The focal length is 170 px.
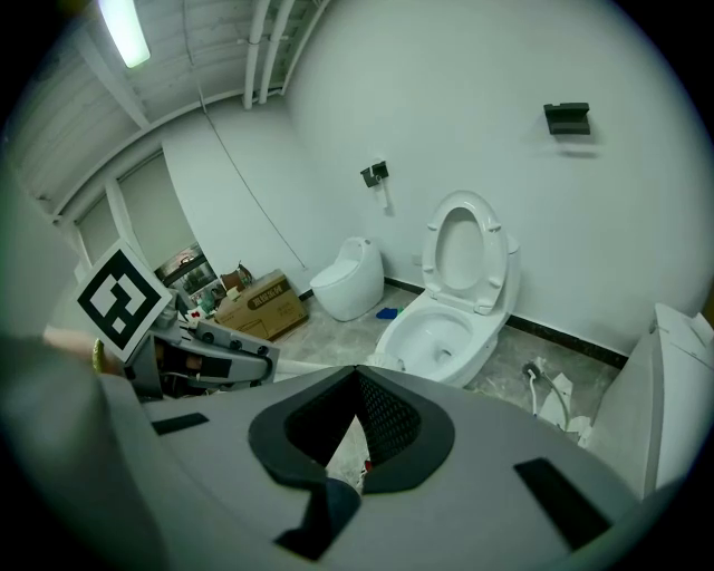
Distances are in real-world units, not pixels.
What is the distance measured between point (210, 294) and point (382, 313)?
2.044 metres

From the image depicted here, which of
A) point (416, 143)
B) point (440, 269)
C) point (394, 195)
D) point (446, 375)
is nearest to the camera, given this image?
point (446, 375)

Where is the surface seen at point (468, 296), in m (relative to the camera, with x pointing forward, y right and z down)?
(0.602, 0.449, 0.045)

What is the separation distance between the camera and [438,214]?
616 millimetres

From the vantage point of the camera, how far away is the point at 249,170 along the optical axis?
149.9 cm

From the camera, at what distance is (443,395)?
0.066 metres

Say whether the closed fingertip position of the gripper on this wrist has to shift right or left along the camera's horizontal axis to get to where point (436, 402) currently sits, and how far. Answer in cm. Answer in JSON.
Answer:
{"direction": "right", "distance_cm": 4.3}

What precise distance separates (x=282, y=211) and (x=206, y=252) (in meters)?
0.986

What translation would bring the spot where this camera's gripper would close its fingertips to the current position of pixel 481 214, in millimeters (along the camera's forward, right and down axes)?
(367, 436, -294)

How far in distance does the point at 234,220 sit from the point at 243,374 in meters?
2.045

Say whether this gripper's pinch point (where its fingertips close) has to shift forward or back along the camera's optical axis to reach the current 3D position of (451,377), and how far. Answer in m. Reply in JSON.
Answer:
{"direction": "forward", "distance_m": 0.334}

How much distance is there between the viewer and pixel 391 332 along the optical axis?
661mm

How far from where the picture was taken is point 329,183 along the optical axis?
65.35 inches

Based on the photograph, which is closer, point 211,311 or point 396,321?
point 396,321

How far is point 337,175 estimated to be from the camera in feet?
4.919

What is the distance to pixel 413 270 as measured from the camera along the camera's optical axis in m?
1.367

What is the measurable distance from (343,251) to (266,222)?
1.024 meters

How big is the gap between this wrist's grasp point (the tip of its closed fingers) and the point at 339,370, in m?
0.010

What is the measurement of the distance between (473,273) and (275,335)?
1.686m

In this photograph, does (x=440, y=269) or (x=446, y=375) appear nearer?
(x=446, y=375)

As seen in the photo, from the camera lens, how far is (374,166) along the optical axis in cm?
101.7

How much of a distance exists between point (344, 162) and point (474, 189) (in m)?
1.152

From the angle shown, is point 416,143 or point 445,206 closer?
point 445,206

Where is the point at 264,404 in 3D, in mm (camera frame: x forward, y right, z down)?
(59, -40, 52)

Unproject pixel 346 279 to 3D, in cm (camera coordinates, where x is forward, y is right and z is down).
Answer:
(127.0, -7.4, -4.3)

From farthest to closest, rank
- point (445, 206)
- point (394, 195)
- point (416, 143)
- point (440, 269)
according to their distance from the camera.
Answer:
point (394, 195) > point (416, 143) > point (440, 269) > point (445, 206)

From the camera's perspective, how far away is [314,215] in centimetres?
200.9
